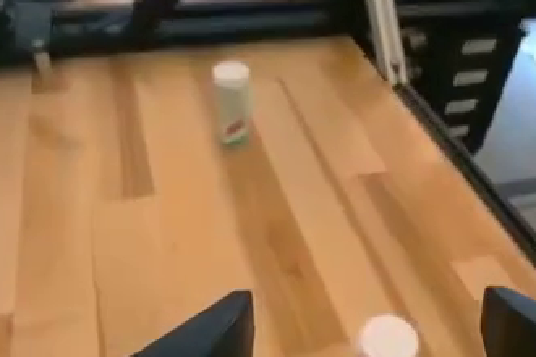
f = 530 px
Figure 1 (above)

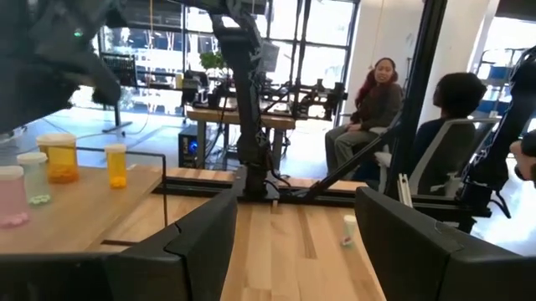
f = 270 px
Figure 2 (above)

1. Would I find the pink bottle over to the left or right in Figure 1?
Right.
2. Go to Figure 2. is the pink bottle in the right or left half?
Left.
